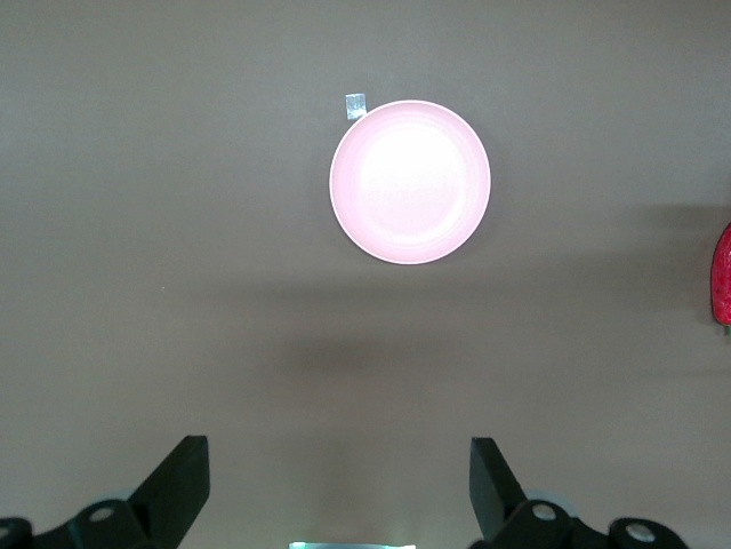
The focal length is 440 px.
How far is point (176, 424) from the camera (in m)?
0.64
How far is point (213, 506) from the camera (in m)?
0.66
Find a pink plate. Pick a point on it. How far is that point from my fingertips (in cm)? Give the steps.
Where the fingertips would meet: at (341, 447), depth ≈ 16.4 cm
Pink plate: at (409, 172), depth ≈ 55.8 cm
Forward = object depth - fingertip depth = 55.8 - 16.4 = 39.4 cm
Right of the fingertips ≈ 6.1 cm
Down from the fingertips ≈ -19.7 cm
Distance = sqrt(forward^2 + right^2 + down^2) = sqrt(39.4^2 + 6.1^2 + (-19.7)^2) = 44.5 cm
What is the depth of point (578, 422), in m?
0.64
